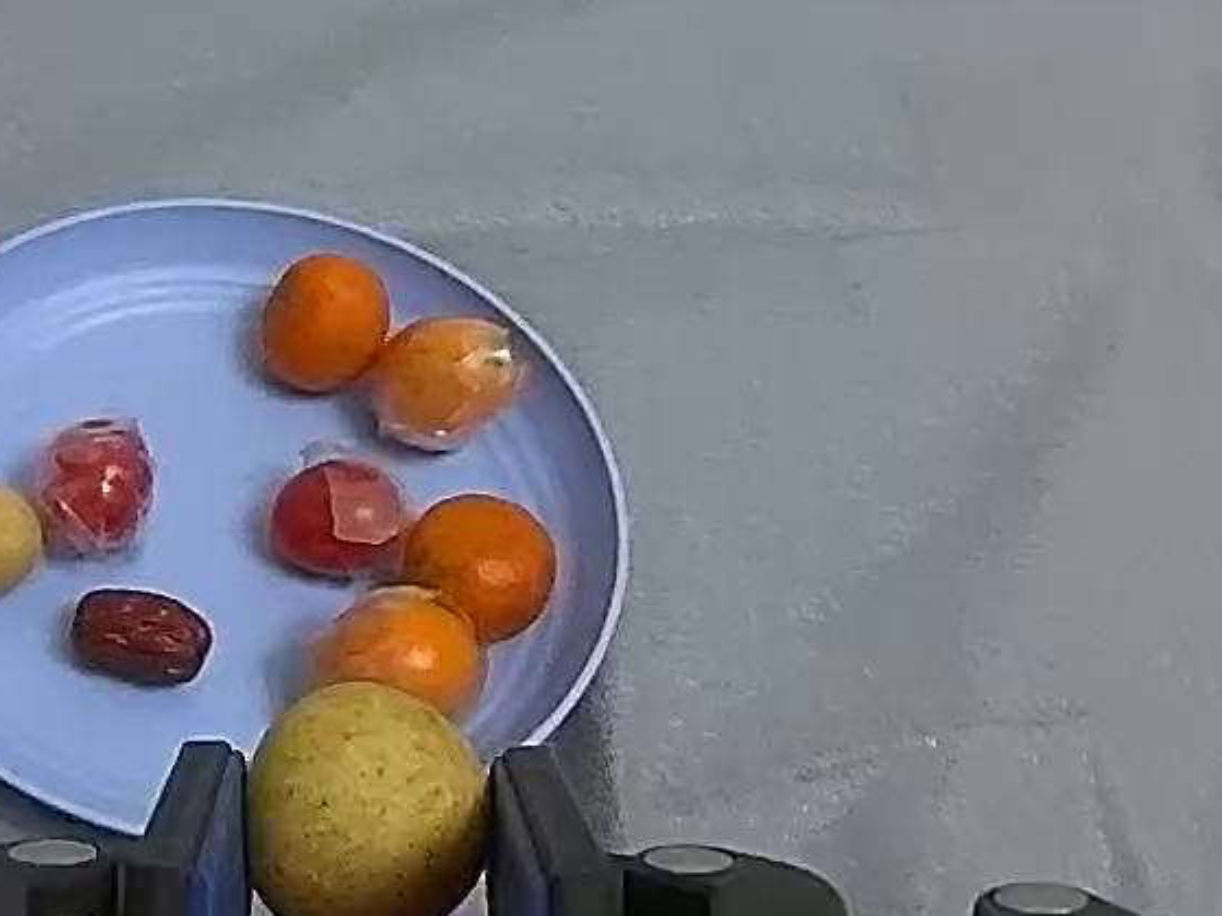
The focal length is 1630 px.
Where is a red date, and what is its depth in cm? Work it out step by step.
Position in the image: (125, 630)
Edges: (70, 621), (208, 652)
Apparent size = sqrt((208 - 70)**2 + (652 - 621)**2) = 141 px
True size ~ 3.3 cm
Depth = focal length * true size / apparent size = 1630 * 3.3 / 141 = 38.1 cm
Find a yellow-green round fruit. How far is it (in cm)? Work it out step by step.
Position in the image: (370, 788)
Edges: (250, 813), (484, 813)
Apparent size = 484 - 250 = 234 px
True size ~ 1.9 cm
Depth = focal length * true size / apparent size = 1630 * 1.9 / 234 = 13.2 cm
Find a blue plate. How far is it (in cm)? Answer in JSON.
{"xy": [101, 315], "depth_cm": 44.3}
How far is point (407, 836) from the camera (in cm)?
12.7
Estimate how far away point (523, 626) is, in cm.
39.4
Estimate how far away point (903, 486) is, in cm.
45.2
